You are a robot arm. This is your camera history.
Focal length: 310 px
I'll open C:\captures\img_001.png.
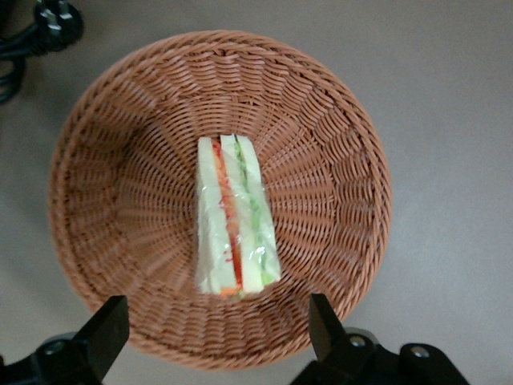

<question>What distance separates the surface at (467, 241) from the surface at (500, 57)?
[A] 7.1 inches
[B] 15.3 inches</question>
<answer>A</answer>
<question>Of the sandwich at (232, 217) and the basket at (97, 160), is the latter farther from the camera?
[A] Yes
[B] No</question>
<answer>A</answer>
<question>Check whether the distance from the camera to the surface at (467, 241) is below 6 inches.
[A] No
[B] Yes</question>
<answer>A</answer>
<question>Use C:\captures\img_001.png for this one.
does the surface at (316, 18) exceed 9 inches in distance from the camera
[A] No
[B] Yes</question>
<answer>B</answer>
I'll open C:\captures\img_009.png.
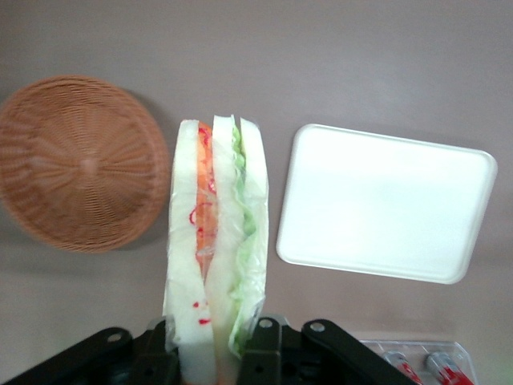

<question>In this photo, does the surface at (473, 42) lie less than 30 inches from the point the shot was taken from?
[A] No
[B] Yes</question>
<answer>B</answer>
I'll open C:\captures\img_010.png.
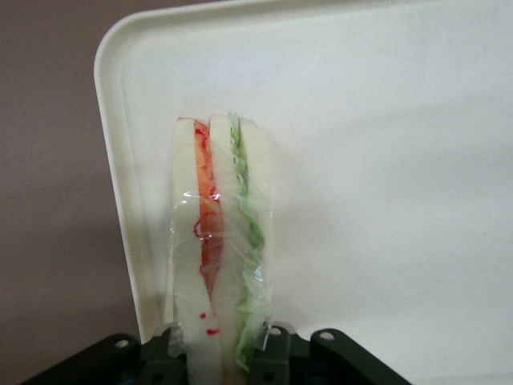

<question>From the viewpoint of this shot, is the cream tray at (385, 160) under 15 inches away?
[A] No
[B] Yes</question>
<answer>B</answer>
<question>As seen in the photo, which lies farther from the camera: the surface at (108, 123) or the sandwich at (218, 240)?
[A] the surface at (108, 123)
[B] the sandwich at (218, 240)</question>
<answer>A</answer>
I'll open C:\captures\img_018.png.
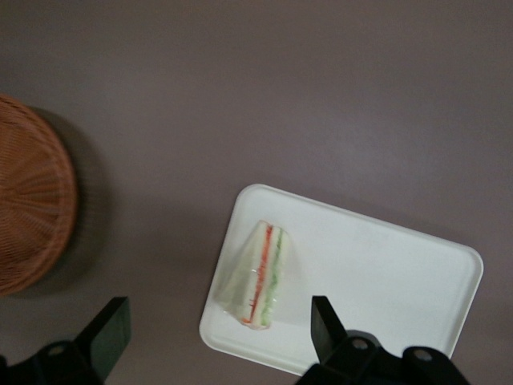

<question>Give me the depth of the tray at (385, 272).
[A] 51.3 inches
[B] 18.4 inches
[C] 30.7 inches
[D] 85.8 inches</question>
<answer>B</answer>
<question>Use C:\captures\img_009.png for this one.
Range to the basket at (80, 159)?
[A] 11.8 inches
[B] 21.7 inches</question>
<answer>B</answer>
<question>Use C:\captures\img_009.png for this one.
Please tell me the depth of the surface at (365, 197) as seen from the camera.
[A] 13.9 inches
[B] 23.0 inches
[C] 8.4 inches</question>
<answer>B</answer>
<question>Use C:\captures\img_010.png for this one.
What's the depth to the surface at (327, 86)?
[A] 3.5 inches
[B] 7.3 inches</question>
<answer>B</answer>
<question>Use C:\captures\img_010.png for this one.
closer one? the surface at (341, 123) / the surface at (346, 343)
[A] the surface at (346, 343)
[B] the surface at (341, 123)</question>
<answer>A</answer>
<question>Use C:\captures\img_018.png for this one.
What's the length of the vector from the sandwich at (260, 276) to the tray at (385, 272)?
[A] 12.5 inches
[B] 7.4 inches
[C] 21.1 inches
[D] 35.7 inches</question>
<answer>B</answer>
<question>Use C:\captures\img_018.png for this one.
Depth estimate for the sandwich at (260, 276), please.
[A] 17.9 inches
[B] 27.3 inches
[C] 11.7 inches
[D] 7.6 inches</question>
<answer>A</answer>
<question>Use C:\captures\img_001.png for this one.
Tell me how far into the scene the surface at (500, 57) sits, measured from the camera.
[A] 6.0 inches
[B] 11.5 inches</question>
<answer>B</answer>
